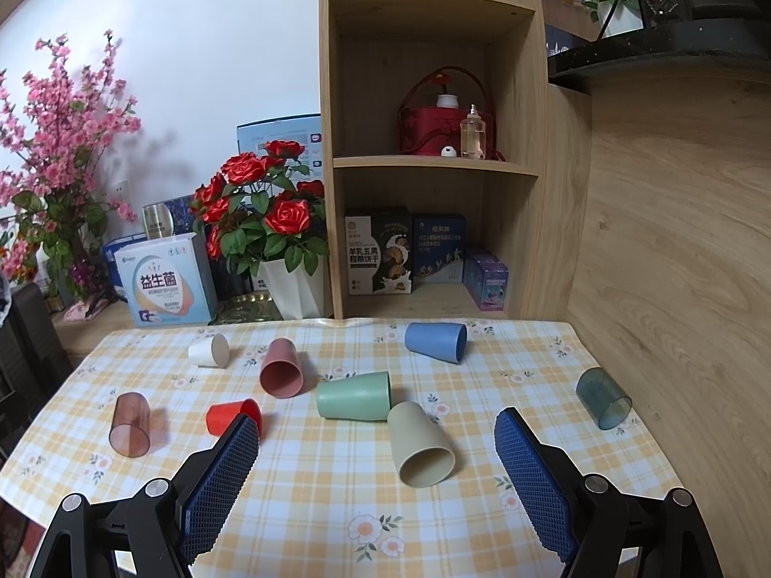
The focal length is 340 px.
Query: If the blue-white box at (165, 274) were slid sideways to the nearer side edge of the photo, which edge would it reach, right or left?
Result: left
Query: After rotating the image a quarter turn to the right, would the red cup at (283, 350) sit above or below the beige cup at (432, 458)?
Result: above
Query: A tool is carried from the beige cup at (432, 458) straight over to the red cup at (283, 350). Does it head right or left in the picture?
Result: left
